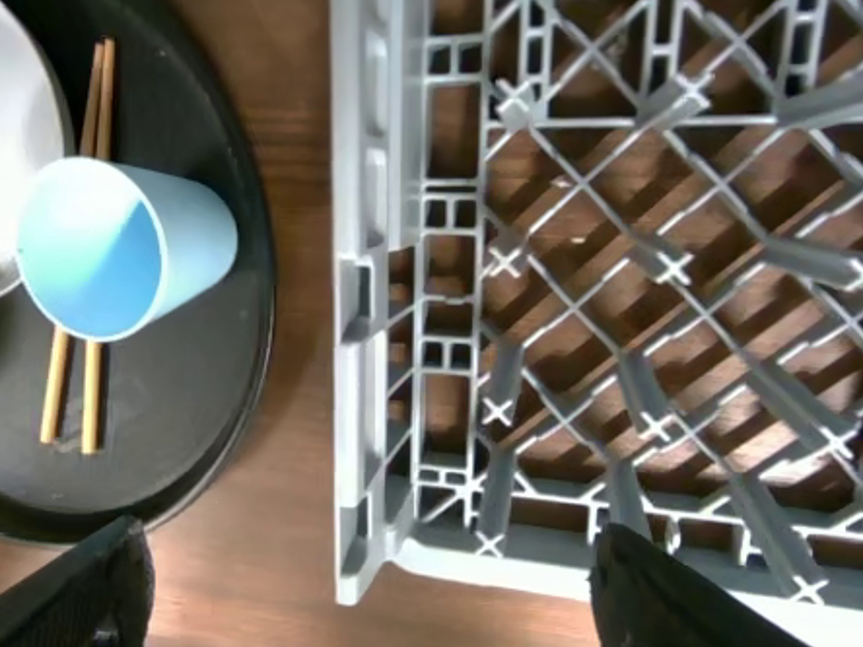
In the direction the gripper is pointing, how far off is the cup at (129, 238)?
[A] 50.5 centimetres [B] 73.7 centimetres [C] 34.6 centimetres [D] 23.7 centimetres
D
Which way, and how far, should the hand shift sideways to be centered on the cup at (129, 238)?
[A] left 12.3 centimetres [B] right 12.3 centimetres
A
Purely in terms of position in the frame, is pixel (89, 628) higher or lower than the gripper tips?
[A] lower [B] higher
A
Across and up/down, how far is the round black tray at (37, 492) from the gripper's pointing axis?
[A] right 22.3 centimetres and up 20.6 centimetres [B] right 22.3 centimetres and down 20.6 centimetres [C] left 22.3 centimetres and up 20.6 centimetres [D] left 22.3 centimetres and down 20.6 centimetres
D
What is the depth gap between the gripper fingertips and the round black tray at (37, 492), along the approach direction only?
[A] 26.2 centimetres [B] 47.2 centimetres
A
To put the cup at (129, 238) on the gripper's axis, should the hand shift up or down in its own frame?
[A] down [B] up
A
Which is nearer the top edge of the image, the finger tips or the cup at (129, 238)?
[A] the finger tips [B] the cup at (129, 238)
B
